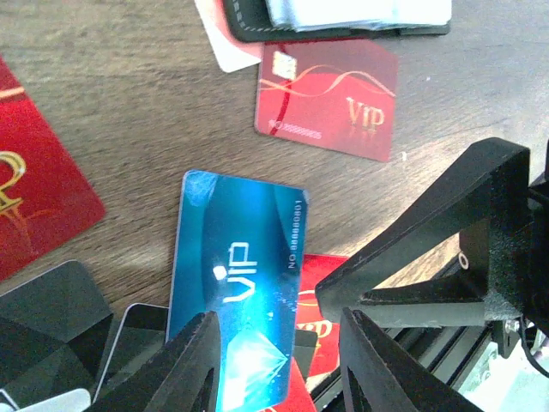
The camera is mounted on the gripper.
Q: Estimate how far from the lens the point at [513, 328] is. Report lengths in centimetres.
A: Roughly 29.5 cm.
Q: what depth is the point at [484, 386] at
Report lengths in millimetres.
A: Roughly 280 mm.
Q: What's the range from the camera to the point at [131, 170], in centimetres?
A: Roughly 9.4 cm.
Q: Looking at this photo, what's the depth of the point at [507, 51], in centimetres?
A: Roughly 27.4 cm.
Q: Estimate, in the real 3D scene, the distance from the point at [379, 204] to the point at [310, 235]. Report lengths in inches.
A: Roughly 2.0 in.
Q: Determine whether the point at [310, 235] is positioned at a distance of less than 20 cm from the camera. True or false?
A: True.
